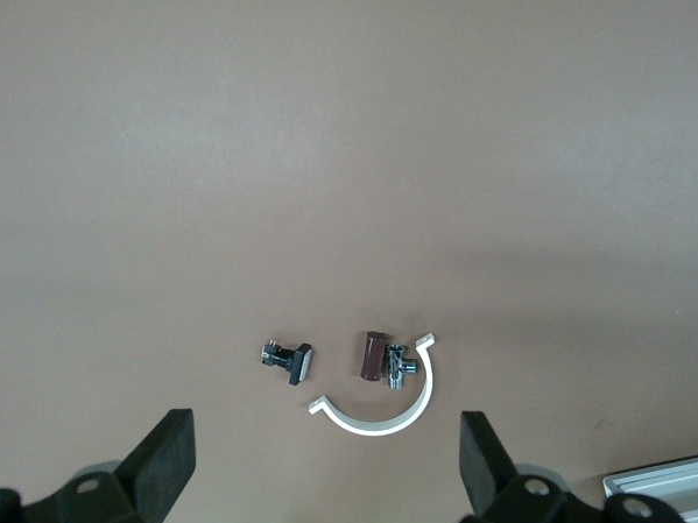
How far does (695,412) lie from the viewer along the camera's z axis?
609 mm

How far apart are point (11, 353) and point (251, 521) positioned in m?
0.432

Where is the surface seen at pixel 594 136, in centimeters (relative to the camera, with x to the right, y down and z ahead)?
(30.9, -15.7, 56.0)

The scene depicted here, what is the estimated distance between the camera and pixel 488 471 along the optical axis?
115 mm

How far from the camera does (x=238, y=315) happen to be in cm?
62.8

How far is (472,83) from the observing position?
56.0 cm

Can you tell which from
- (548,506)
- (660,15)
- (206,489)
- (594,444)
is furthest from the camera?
(206,489)

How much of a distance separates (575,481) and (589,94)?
53.1 centimetres

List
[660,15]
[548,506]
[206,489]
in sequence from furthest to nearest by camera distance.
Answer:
1. [206,489]
2. [660,15]
3. [548,506]

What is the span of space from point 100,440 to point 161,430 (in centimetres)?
66.1

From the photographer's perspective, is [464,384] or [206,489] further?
[206,489]

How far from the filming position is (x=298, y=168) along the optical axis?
0.590 m

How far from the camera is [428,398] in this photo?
0.609 m

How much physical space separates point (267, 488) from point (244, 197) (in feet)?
1.410

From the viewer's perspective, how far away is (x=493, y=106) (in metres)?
0.562

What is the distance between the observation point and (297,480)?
26.12 inches

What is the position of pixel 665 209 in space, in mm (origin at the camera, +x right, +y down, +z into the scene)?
(406, -67, 568)

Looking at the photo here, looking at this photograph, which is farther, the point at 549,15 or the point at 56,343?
the point at 56,343

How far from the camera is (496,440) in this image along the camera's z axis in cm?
12.6

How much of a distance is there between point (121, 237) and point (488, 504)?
2.037 feet

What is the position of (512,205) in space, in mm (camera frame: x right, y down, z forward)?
(211, -72, 580)

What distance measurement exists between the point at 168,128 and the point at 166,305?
240 millimetres

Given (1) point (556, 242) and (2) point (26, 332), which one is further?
(2) point (26, 332)
